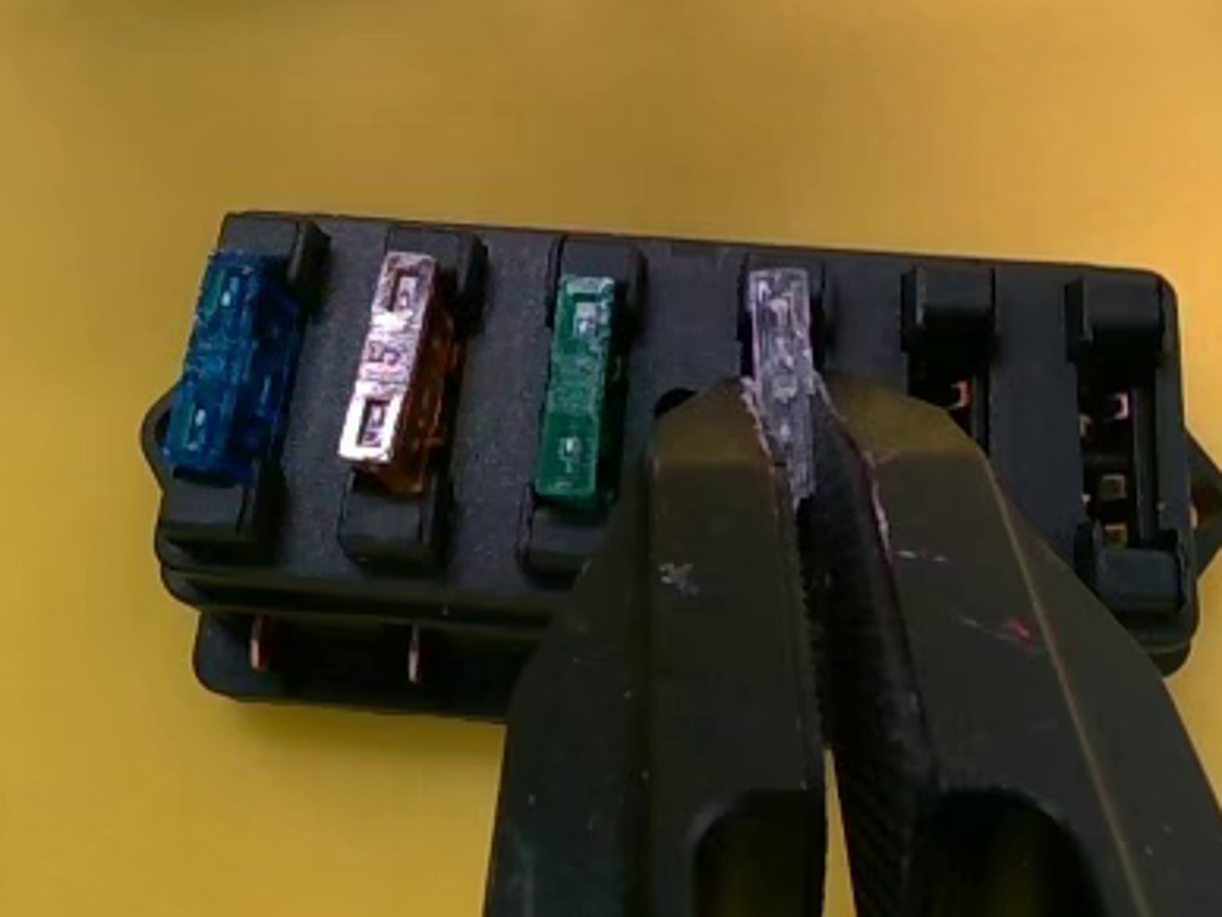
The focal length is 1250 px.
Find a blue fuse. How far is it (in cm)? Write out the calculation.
Location: (244, 345)
Endpoints: (213, 478), (265, 257)
Span in pixels = √((265 - 213)² + (478 - 257)²) = 227 px
Real span ≈ 2.2 cm
Distance = focal length × real span / span in pixels = 1250 × 2.2 / 227 = 12.1 cm
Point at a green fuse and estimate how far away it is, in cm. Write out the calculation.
Location: (581, 439)
Endpoints: (571, 507), (594, 278)
Span in pixels = √((594 - 571)² + (507 - 278)²) = 230 px
Real span ≈ 2.2 cm
Distance = focal length × real span / span in pixels = 1250 × 2.2 / 230 = 12.0 cm
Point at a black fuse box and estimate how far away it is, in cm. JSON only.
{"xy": [341, 587], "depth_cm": 11.3}
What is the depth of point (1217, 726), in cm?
12.8
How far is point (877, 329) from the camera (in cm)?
12.2
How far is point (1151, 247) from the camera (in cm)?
14.8
